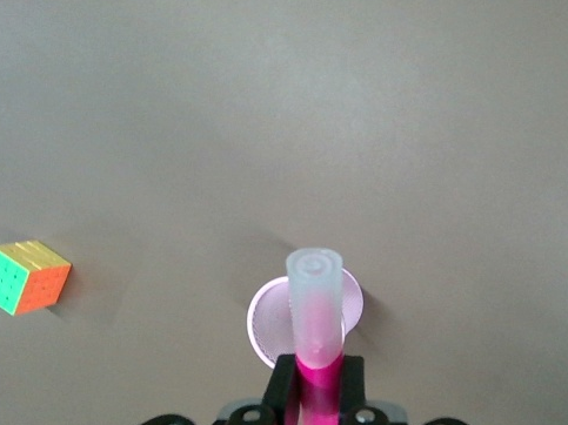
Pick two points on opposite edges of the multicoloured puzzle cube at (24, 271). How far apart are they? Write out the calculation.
True size: about 9.0 cm
Opposite edges: (8, 311), (37, 241)
Apparent size = sqrt((37 - 8)^2 + (311 - 241)^2) = 76 px
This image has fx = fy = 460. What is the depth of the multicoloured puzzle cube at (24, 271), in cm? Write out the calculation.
Depth = focal length * true size / apparent size = 460 * 9.0 / 76 = 54.5 cm
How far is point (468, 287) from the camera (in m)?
0.452
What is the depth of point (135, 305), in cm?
54.3
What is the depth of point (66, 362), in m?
0.574
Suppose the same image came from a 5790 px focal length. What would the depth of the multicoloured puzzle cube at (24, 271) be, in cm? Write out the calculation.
Depth = focal length * true size / apparent size = 5790 * 9.0 / 76 = 685.7 cm
